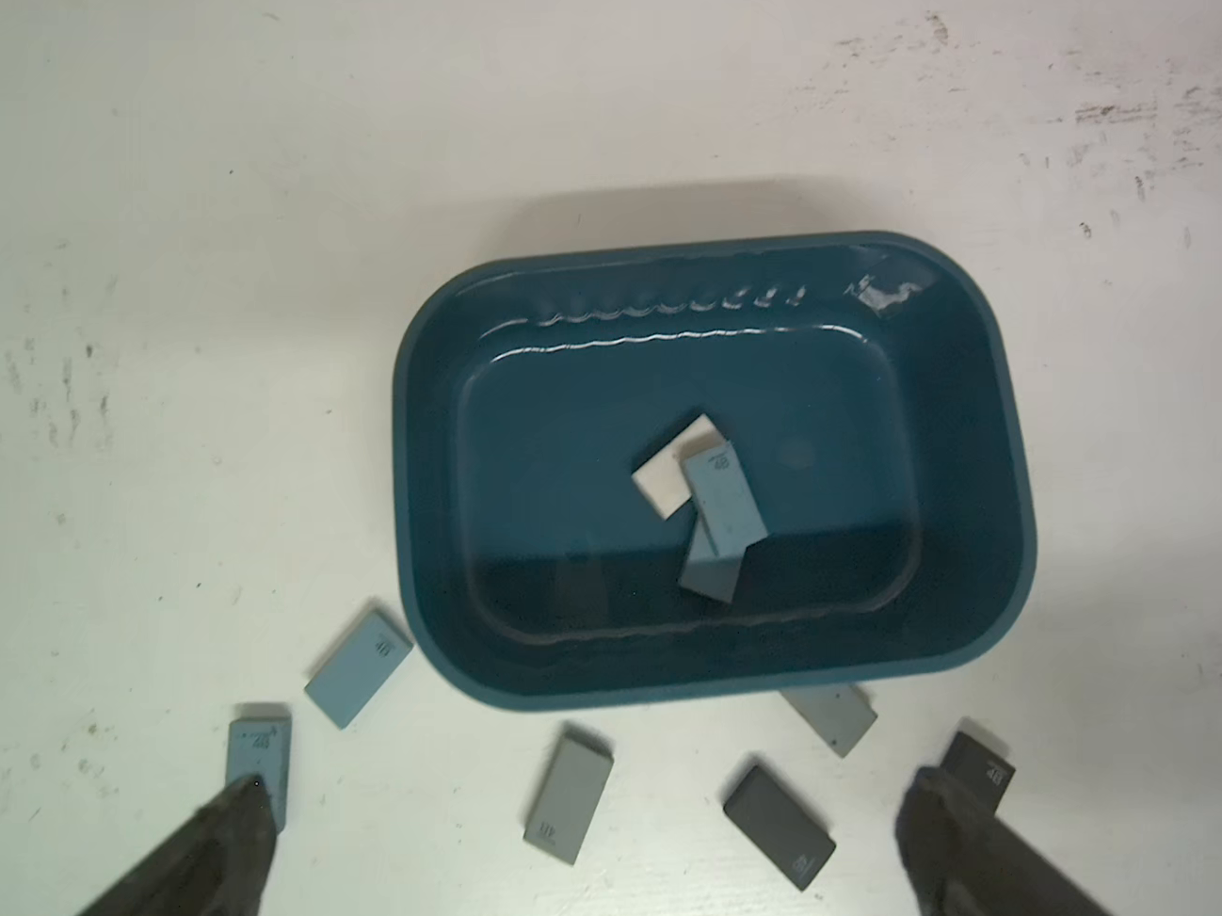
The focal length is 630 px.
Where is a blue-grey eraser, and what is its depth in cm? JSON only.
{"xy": [724, 503], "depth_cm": 28.5}
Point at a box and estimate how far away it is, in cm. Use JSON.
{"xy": [426, 475], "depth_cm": 26.1}
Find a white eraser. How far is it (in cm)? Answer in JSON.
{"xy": [663, 475], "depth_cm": 29.6}
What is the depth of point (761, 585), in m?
0.299
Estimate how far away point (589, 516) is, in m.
0.301
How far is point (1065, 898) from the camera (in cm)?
6.9
